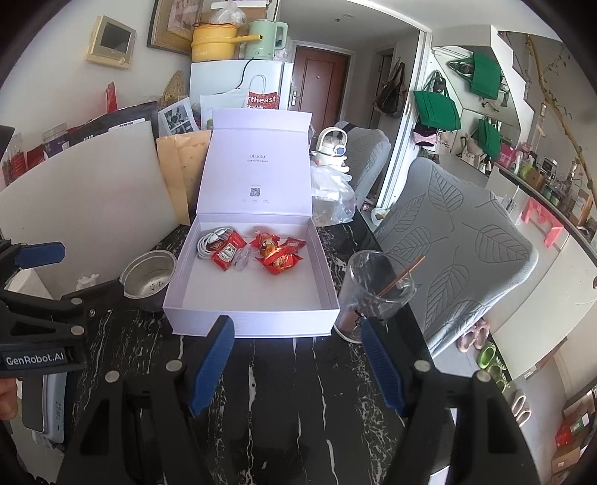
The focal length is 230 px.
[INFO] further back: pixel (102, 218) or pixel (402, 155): pixel (402, 155)
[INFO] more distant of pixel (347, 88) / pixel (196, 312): pixel (347, 88)
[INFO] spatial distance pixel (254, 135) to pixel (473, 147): 244.6 centimeters
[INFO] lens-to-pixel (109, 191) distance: 27.8 centimeters
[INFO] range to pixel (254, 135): 46.5 centimeters
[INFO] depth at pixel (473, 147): 165.9 centimeters
